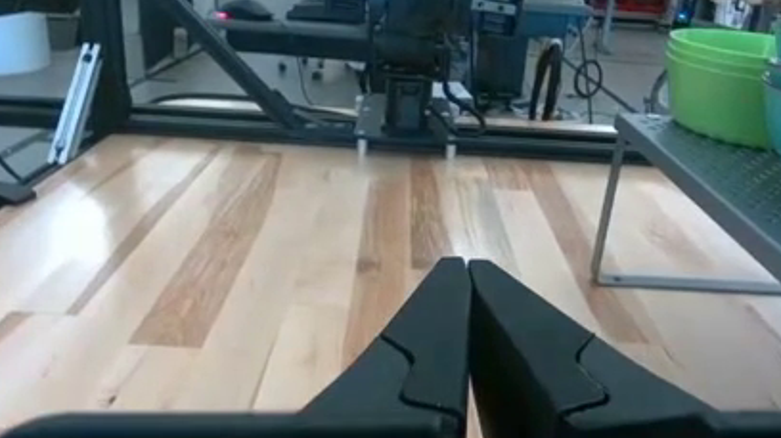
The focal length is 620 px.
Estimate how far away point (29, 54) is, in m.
3.286
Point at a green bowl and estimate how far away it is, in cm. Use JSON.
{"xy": [716, 98], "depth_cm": 38.6}
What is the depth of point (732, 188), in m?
0.319
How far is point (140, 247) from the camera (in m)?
0.494
